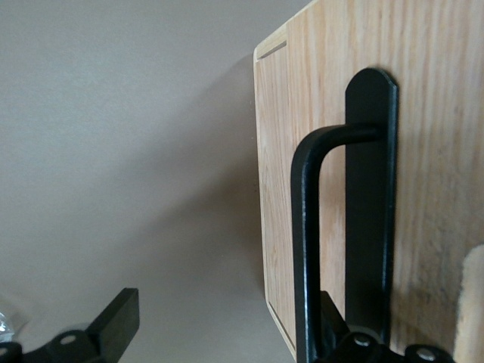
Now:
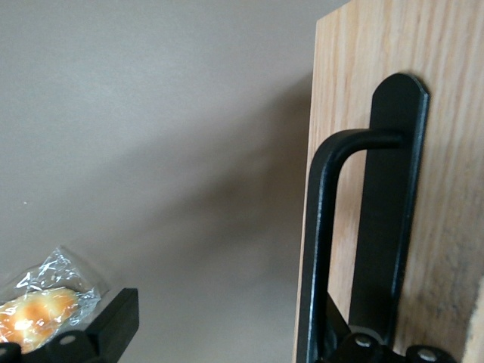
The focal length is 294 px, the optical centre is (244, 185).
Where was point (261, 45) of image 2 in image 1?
[163, 50]
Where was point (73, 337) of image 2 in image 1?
on the gripper
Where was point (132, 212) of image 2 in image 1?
[44, 236]
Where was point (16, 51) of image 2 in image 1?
out of view
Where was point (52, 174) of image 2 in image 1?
out of view
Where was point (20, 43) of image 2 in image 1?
out of view
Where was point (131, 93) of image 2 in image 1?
[24, 110]
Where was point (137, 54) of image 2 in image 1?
[24, 68]
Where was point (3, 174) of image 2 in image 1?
out of view
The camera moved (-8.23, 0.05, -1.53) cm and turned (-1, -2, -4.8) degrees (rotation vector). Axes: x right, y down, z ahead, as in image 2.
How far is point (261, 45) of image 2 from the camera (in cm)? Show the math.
In image 1: (163, 50)
Lens distortion: small
With the camera's turn undone = (163, 50) rotated by (1, 2, 4.8) degrees = (185, 39)
Disparity in x = 185 - 261 = -76 px
Pixels from centre = 185 - 244 = -59 px
Depth = (focal length · move right - pixels from centre · move ahead) / disparity = (294 · (-8.23) - (-59) · (-1.53)) / (-76) = (-2419.62 - 90.27) / (-76) = -2509.89 / (-76) = 33.0 cm
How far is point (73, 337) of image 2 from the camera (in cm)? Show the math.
In image 1: it moves with the camera, so can't triangulate
Depth ≈ 10.4 cm
